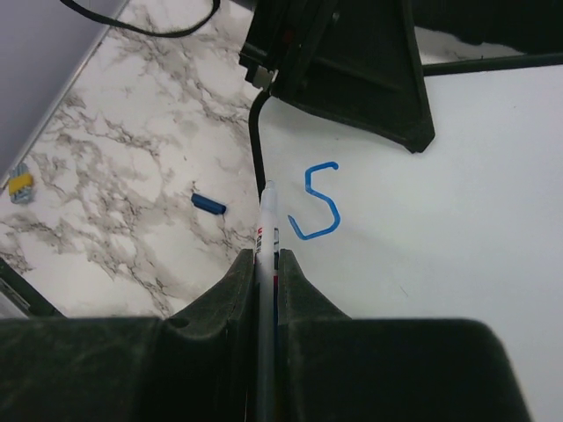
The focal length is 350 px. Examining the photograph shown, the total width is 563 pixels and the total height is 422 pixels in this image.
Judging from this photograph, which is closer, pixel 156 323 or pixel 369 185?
pixel 156 323

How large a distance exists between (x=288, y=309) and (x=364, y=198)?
129mm

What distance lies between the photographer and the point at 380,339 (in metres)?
0.034

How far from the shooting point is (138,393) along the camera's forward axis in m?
0.030

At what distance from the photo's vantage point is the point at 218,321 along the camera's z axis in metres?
0.074

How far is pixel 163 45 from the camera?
459 mm

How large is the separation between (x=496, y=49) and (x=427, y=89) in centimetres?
26.4

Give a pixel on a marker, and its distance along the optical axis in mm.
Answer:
(266, 220), 154 mm

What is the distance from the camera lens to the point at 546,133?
16.5 cm

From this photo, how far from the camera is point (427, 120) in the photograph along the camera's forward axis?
0.170 metres

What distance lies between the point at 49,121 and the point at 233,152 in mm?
285

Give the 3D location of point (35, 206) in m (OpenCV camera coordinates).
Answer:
(-0.330, -0.009, 0.454)

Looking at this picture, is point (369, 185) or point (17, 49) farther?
point (17, 49)

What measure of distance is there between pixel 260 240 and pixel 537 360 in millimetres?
210

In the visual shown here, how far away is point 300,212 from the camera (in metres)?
0.211

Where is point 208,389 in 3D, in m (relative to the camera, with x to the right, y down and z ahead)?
(-0.010, 0.024, 0.046)

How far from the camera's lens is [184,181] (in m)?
0.411

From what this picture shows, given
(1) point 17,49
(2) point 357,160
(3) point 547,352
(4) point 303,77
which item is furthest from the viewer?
(1) point 17,49
